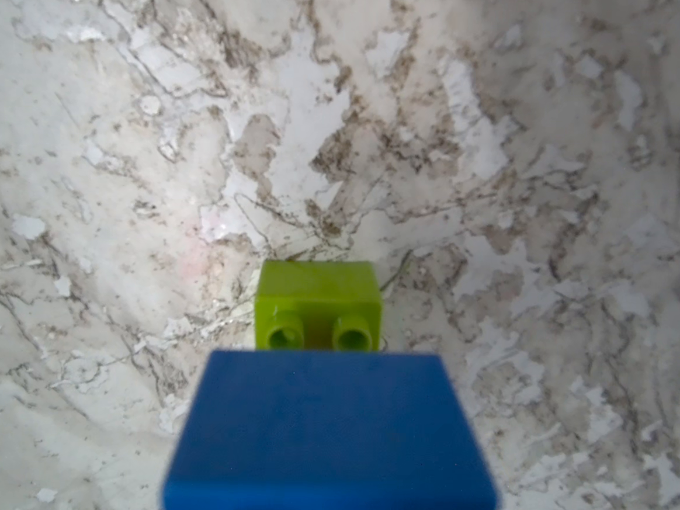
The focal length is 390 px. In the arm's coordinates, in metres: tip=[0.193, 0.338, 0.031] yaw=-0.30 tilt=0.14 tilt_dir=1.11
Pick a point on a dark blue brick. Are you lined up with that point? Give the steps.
Dark blue brick: pixel (328, 457)
Spot straight below the gripper: (306, 352)
Offset right in the image ≈ 0.003 m
Offset up in the image ≈ 0.028 m, ignoring height (the point only appears below the landing spot because of the viewpoint)
Image right, in the arm's axes = (cos(yaw), sin(yaw)) = (cos(-0.30), sin(-0.30)) = (0.955, -0.296)
Image up, in the arm's axes = (-sin(yaw), cos(yaw)) = (0.296, 0.955)
Move = offset right × image right + offset up × image up = 0.003 × (0.955, -0.296) + 0.028 × (0.296, 0.955) = (0.011, 0.026) m
New position = tip + move = (0.193, 0.338) + (0.011, 0.026) = (0.204, 0.364) m
Distance to move = √(0.011² + 0.026²) = 0.028 m
Lined up (within 0.02 m)? 0.028 ≥ 0.02, so no
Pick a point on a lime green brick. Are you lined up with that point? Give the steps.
Lime green brick: pixel (318, 297)
Spot straight below the gripper: (306, 352)
Offset right in the image ≈ 0.003 m
Offset up in the image ≈ 0.029 m
Image right, in the arm's axes = (cos(yaw), sin(yaw)) = (cos(-0.30), sin(-0.30)) = (0.955, -0.296)
Image up, in the arm's axes = (-sin(yaw), cos(yaw)) = (0.296, 0.955)
Move = offset right × image right + offset up × image up = 0.003 × (0.955, -0.296) + 0.029 × (0.296, 0.955) = (0.011, 0.027) m
New position = tip + move = (0.193, 0.338) + (0.011, 0.027) = (0.204, 0.365) m
Distance to move = √(0.011² + 0.027²) = 0.029 m
Lined up (within 0.02 m)? 0.029 ≥ 0.02, so no
